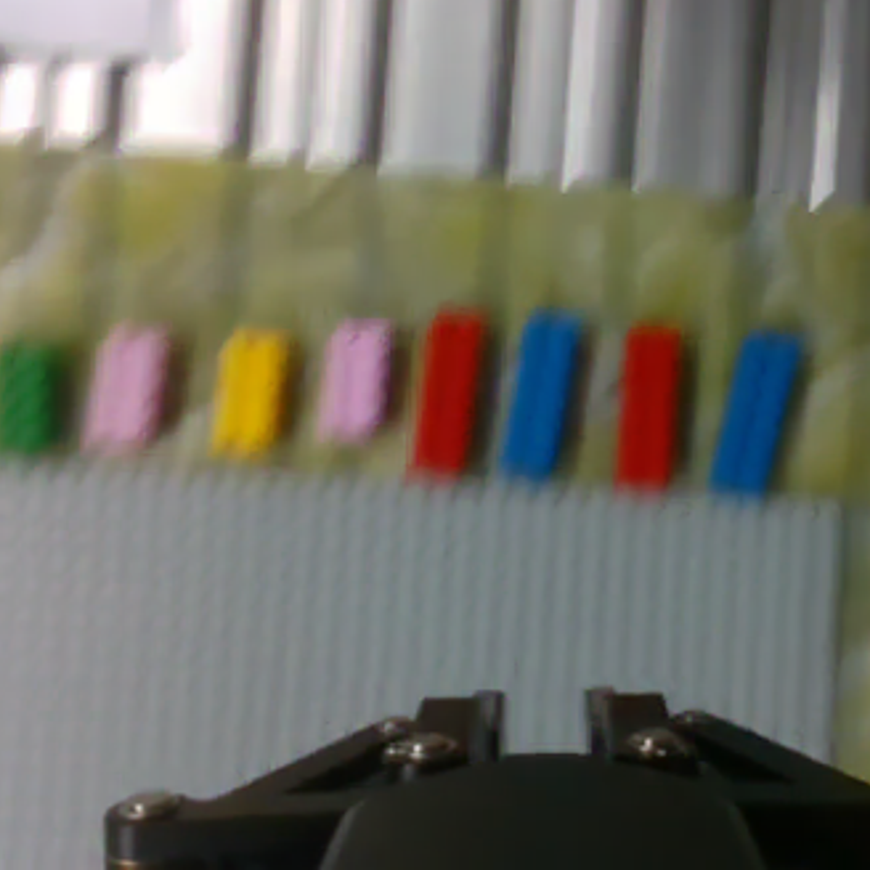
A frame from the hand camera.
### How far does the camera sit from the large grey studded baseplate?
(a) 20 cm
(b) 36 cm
(b) 36 cm

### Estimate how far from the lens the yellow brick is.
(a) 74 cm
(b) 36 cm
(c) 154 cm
(b) 36 cm

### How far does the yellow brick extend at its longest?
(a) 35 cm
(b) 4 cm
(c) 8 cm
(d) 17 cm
(b) 4 cm

